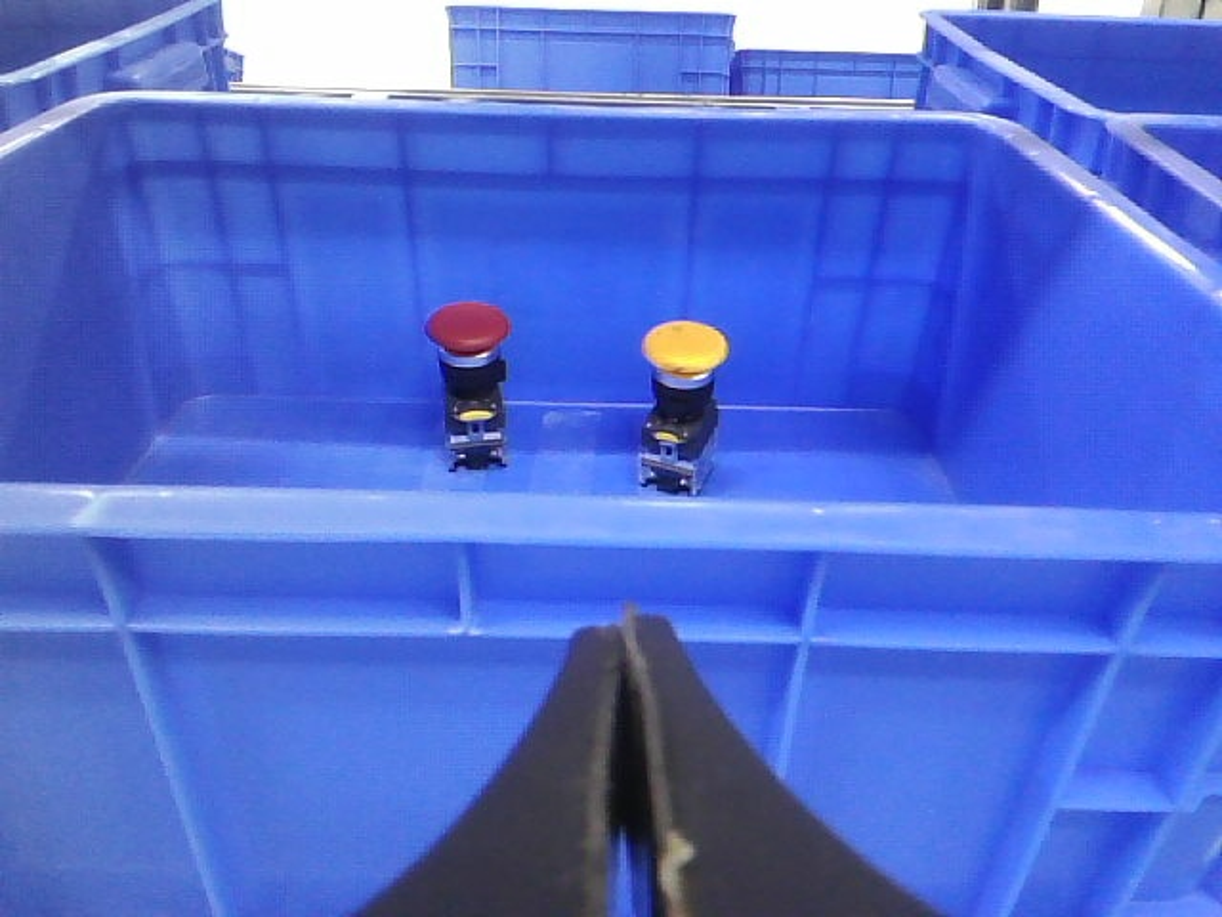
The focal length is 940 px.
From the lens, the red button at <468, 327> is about 43 cm away.
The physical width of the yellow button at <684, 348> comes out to 4 cm.
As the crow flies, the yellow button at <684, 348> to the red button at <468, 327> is 10 cm.
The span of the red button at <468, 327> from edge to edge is 4 cm.
